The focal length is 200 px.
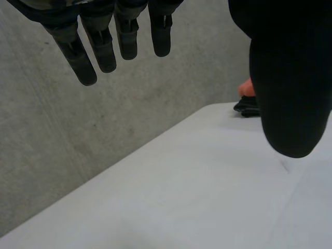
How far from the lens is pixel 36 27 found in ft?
1.841

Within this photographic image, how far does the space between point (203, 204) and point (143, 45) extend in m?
0.632

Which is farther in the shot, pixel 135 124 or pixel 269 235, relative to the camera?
pixel 135 124

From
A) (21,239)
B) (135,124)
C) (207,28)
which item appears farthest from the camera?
(207,28)

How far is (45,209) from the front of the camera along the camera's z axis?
577 mm

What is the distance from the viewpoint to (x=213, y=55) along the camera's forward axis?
1.045 metres

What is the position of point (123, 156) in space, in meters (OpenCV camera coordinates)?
(-0.156, 0.111, 0.734)

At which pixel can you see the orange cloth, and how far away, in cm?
(247, 88), 66.6 cm

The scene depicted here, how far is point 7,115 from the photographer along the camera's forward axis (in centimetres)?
52.3

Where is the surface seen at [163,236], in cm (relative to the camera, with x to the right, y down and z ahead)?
(-0.5, 18.1, 33.2)

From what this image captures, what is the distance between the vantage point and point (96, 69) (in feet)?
2.183

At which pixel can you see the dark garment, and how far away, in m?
[247, 108], 0.653 m

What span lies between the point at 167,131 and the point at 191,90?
0.243m

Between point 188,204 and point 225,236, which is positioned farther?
point 188,204

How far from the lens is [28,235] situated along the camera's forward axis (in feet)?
1.571

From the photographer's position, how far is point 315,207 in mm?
287

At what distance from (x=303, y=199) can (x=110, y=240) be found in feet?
1.073

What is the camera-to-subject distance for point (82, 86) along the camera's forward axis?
0.642 m

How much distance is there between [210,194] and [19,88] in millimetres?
551
